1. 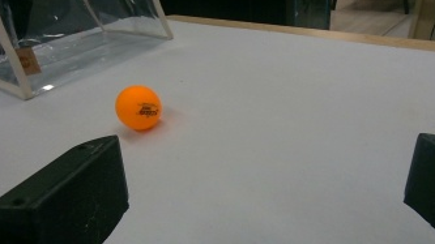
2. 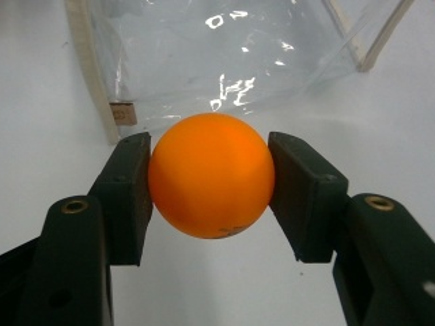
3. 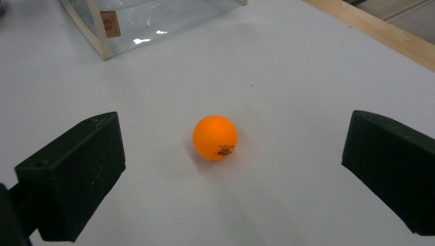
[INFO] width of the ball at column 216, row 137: 0.039 m.
